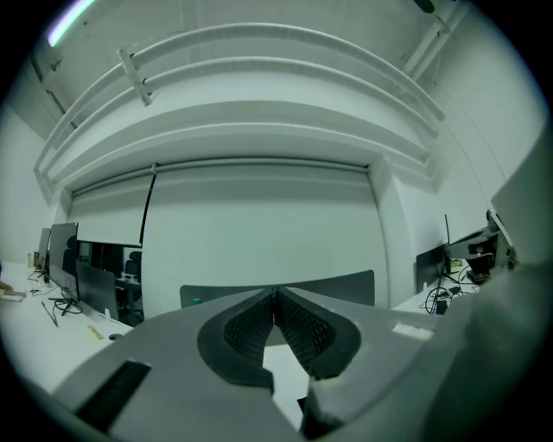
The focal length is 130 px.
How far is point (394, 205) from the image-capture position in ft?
2.501

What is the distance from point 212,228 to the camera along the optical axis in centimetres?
72.4

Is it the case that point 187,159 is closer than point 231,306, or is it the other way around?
point 231,306

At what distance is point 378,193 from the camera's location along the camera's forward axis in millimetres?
909

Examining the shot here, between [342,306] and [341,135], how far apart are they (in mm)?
1056

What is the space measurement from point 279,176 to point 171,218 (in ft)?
2.506

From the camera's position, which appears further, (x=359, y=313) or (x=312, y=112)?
(x=312, y=112)

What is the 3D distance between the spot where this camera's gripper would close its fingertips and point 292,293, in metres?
0.016

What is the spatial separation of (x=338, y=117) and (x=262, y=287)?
3.789ft

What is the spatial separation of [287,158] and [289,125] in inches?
8.86

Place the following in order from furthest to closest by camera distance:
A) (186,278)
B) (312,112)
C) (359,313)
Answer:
(312,112)
(186,278)
(359,313)

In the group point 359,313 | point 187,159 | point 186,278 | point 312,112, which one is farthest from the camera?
point 187,159

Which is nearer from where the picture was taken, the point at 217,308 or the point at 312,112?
the point at 217,308

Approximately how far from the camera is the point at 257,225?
75.8 centimetres

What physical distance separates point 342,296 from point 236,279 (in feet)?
1.745

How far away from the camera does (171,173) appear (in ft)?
2.565

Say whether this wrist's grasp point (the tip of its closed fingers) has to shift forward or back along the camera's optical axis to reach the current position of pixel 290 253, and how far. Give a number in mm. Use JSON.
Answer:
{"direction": "forward", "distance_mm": 631}

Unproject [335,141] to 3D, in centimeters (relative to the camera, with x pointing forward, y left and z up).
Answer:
(74.9, -39.5, 54.4)

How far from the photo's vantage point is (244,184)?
81.8 cm

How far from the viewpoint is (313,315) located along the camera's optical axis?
6.3 cm

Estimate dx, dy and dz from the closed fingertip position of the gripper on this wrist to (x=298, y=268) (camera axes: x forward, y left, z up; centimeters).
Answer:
(61.2, -11.8, -21.4)

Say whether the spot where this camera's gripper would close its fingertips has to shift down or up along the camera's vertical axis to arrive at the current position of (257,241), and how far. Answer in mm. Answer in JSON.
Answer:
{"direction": "down", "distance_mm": 54}

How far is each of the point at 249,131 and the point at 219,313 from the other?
0.873 metres

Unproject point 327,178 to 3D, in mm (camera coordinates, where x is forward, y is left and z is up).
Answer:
(906, -374, 328)

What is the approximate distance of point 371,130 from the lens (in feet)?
2.645

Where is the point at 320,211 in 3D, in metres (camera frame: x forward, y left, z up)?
(0.831, -0.285, 0.075)

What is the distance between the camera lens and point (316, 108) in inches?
27.33
